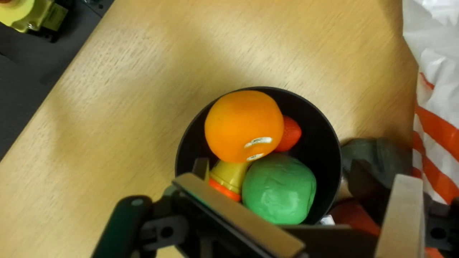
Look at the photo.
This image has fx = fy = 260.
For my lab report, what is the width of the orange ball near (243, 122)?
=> Roughly 72 mm
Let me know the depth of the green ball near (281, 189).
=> Roughly 261 mm
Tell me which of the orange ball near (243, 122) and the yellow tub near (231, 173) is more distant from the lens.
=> The yellow tub
